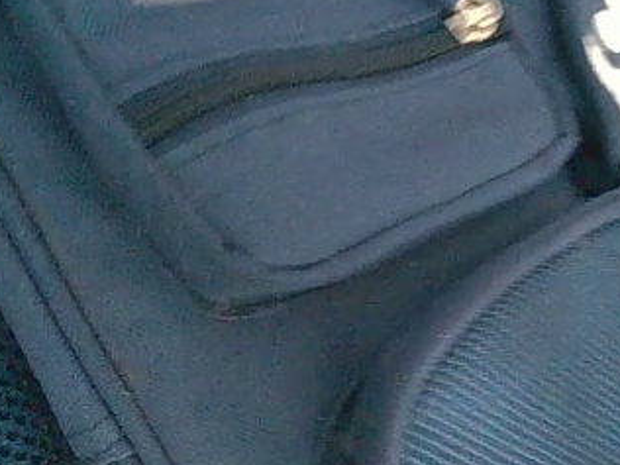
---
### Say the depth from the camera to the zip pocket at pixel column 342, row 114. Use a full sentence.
From where the picture was taken, the zip pocket at pixel column 342, row 114 is about 163 millimetres away.

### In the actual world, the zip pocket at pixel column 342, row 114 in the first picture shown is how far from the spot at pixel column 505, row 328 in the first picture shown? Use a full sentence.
Measured point to point, the zip pocket at pixel column 342, row 114 in the first picture shown and the spot at pixel column 505, row 328 in the first picture shown are 56 millimetres apart.

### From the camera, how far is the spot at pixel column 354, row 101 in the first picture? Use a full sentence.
From the lens, the spot at pixel column 354, row 101 in the first picture is about 166 millimetres away.

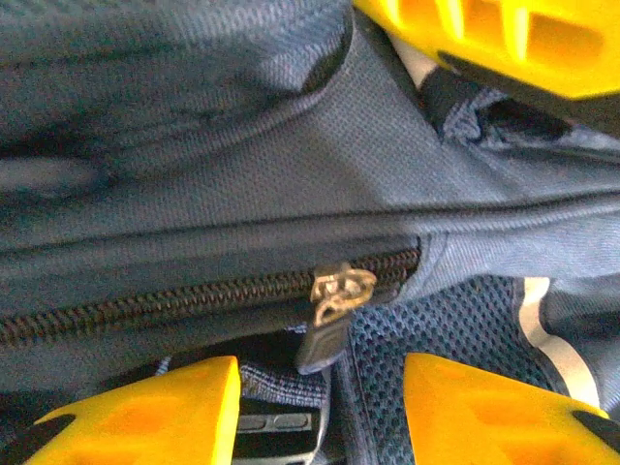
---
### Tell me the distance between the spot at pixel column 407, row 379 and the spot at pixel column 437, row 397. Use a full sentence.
As the crow flies, the spot at pixel column 407, row 379 to the spot at pixel column 437, row 397 is 19 millimetres.

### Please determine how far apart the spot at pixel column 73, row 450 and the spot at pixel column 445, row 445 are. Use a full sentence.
The distance separating the spot at pixel column 73, row 450 and the spot at pixel column 445, row 445 is roughly 59 millimetres.

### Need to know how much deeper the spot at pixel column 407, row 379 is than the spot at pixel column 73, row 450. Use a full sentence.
The spot at pixel column 407, row 379 is more remote from the camera than the spot at pixel column 73, row 450 by 31 millimetres.

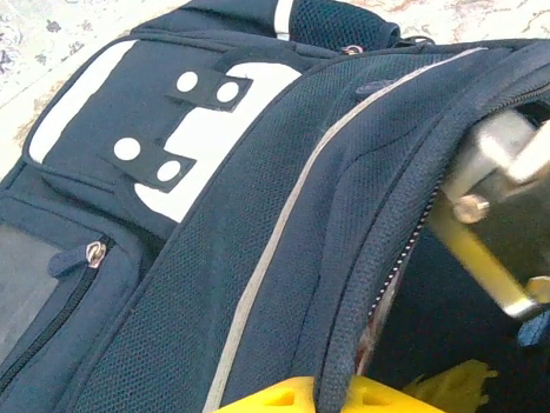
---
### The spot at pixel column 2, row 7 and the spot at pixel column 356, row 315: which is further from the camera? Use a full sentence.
Looking at the spot at pixel column 2, row 7 and the spot at pixel column 356, row 315, the one further back is the spot at pixel column 2, row 7.

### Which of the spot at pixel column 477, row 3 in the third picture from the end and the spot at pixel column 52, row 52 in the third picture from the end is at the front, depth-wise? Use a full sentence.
For the spot at pixel column 477, row 3 in the third picture from the end versus the spot at pixel column 52, row 52 in the third picture from the end, closer to the camera is the spot at pixel column 52, row 52 in the third picture from the end.

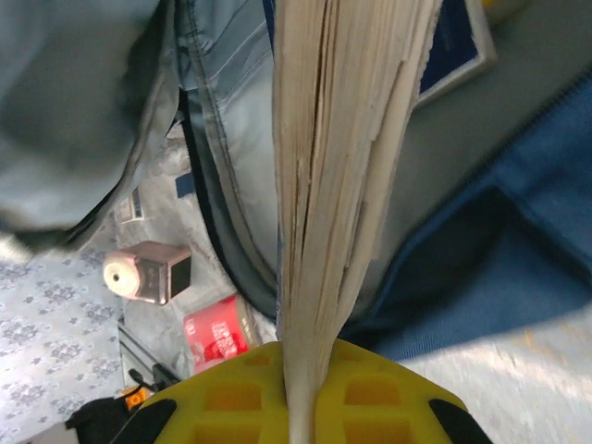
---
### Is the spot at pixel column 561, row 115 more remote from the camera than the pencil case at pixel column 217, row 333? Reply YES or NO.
NO.

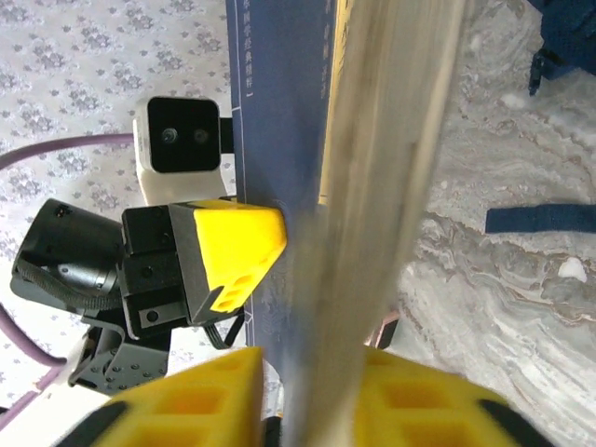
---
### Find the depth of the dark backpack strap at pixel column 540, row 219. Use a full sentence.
From the lens, the dark backpack strap at pixel column 540, row 219 is about 315 millimetres away.

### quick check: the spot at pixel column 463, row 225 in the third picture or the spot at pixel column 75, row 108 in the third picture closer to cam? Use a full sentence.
For the spot at pixel column 463, row 225 in the third picture versus the spot at pixel column 75, row 108 in the third picture, closer to the camera is the spot at pixel column 463, row 225 in the third picture.

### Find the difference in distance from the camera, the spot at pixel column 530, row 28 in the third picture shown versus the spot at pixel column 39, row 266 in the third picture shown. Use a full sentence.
The depth of the spot at pixel column 530, row 28 in the third picture shown exceeds that of the spot at pixel column 39, row 266 in the third picture shown by 110 millimetres.

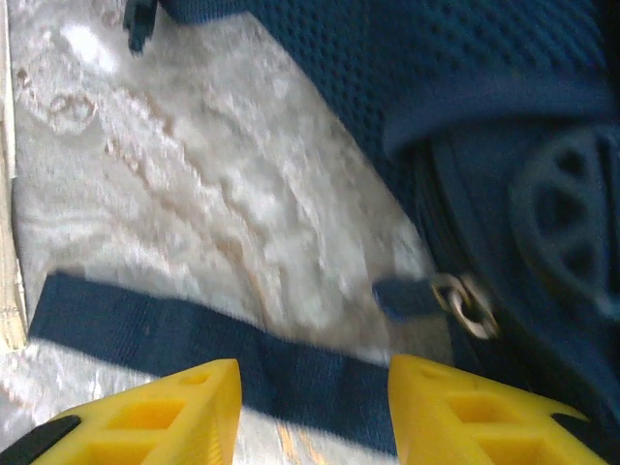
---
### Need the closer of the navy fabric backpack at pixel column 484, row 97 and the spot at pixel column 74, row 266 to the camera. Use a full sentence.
Comparing the navy fabric backpack at pixel column 484, row 97 with the spot at pixel column 74, row 266, the nearer to the camera is the navy fabric backpack at pixel column 484, row 97.

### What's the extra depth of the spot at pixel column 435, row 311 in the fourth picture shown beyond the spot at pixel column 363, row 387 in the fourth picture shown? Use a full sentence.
With the spot at pixel column 363, row 387 in the fourth picture shown set to zero depth, the spot at pixel column 435, row 311 in the fourth picture shown sits at 75 millimetres.

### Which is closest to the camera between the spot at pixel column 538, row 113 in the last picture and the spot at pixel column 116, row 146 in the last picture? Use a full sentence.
Between the spot at pixel column 538, row 113 in the last picture and the spot at pixel column 116, row 146 in the last picture, the lens is nearest to the spot at pixel column 538, row 113 in the last picture.

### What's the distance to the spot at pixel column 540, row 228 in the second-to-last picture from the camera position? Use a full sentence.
The spot at pixel column 540, row 228 in the second-to-last picture has a depth from the camera of 314 millimetres.

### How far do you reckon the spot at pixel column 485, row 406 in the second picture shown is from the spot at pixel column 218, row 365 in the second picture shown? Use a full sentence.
The real-world distance between the spot at pixel column 485, row 406 in the second picture shown and the spot at pixel column 218, row 365 in the second picture shown is approximately 54 millimetres.

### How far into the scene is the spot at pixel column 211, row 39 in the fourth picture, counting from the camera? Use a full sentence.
From the look of it, the spot at pixel column 211, row 39 in the fourth picture is 291 millimetres from the camera.

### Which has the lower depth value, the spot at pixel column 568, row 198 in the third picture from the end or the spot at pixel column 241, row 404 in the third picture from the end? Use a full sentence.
Comparing how far the spot at pixel column 568, row 198 in the third picture from the end and the spot at pixel column 241, row 404 in the third picture from the end are from the camera, the nearer is the spot at pixel column 241, row 404 in the third picture from the end.

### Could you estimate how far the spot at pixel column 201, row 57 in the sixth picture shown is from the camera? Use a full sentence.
From where the picture was taken, the spot at pixel column 201, row 57 in the sixth picture shown is about 134 millimetres away.

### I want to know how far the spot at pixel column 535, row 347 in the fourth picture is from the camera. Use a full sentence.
Measured from the camera, the spot at pixel column 535, row 347 in the fourth picture is 175 millimetres away.

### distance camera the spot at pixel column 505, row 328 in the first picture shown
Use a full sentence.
The distance from the camera to the spot at pixel column 505, row 328 in the first picture shown is 155 millimetres.

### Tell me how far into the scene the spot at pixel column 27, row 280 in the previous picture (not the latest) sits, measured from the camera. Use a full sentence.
The spot at pixel column 27, row 280 in the previous picture (not the latest) lies at roughly 207 millimetres from the camera.

